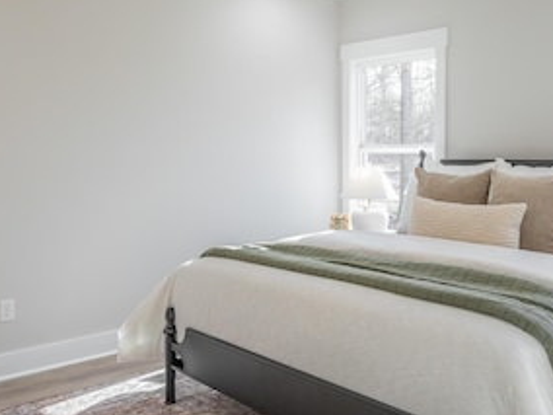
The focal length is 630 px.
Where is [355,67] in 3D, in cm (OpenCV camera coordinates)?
(67, -119, 519)

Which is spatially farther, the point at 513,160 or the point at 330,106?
the point at 330,106

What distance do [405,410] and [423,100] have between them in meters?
3.18

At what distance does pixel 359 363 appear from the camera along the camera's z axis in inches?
89.0

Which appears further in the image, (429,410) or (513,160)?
(513,160)

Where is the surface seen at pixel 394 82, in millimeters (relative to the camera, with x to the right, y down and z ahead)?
(967, -1023, 5025)

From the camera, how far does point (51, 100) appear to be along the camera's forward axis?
3.83 metres

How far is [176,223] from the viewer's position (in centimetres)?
442

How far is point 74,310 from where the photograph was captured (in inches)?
160

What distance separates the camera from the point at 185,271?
10.6 ft

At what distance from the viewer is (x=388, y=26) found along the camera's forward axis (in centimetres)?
485

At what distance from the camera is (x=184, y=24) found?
434 centimetres

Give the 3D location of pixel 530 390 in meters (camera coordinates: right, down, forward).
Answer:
(0.72, 0.51, 1.78)

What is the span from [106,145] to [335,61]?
2152 millimetres

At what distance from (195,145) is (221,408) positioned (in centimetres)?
189

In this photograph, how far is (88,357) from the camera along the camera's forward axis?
162 inches

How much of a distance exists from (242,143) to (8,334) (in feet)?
6.39

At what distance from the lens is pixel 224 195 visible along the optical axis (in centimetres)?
465

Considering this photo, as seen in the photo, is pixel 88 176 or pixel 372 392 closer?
pixel 372 392

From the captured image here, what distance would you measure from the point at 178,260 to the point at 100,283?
0.54 m

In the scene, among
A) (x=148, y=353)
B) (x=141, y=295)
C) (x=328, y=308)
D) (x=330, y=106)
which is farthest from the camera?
(x=330, y=106)

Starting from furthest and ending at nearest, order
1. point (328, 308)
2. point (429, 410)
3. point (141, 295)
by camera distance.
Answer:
1. point (141, 295)
2. point (328, 308)
3. point (429, 410)

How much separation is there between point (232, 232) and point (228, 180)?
15.3 inches
